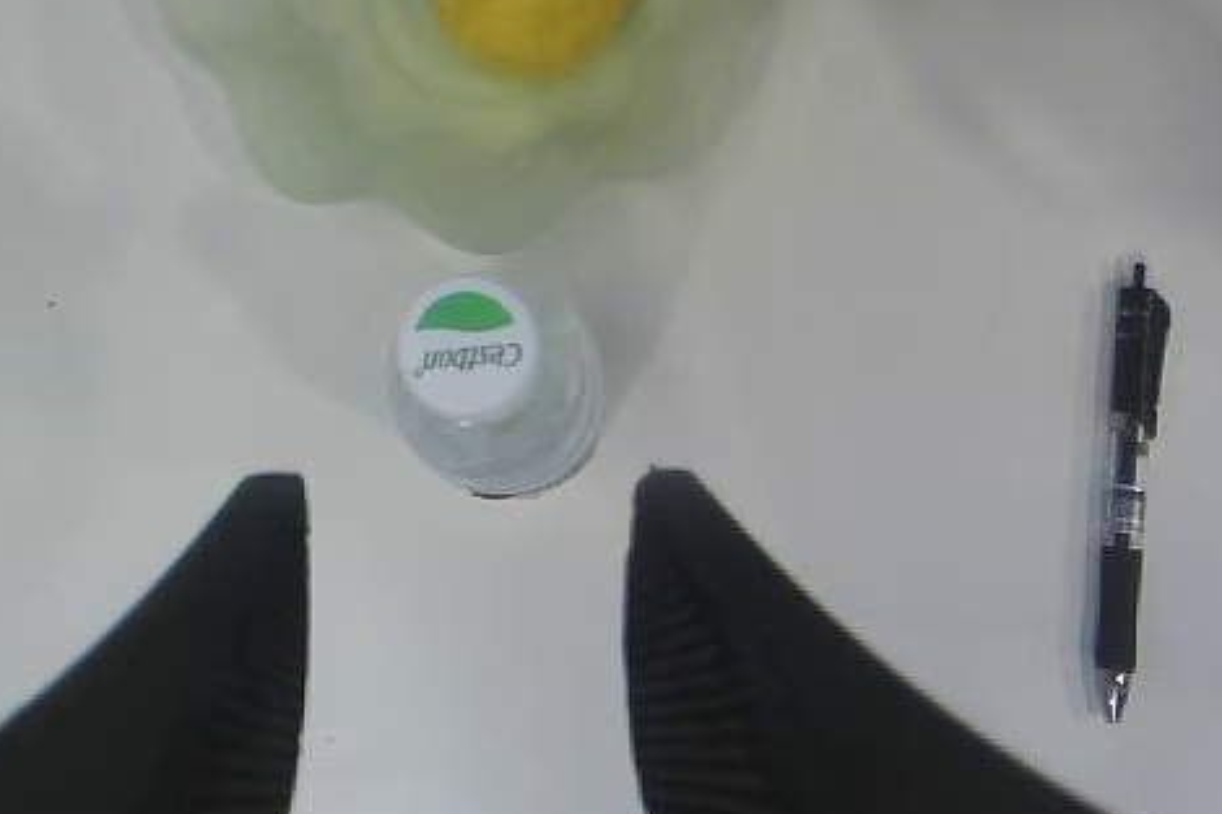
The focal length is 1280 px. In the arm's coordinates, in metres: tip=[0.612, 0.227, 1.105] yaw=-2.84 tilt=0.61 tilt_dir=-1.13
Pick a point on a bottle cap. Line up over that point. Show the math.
Bottle cap: at (466, 354)
Going straight down, the gripper lands at: (544, 547)
Offset right in the picture ~ -0.012 m
Offset up in the picture ~ 0.042 m
Picture right, in the arm's axes = (cos(yaw), sin(yaw)) = (cos(-2.84), sin(-2.84)) = (-0.955, -0.297)
Picture up, in the arm's axes = (-sin(yaw), cos(yaw)) = (0.297, -0.955)
Move = offset right * picture right + offset up * picture up = -0.012 * (-0.955, -0.297) + 0.042 * (0.297, -0.955) = (0.024, -0.037) m
New position = tip + move = (0.612, 0.227) + (0.024, -0.037) = (0.636, 0.190) m
Distance to move = sqrt(0.024**2 + (-0.037)**2) = 0.044 m
Lined up already (within 0.02 m)? 0.044 >= 0.02, so no
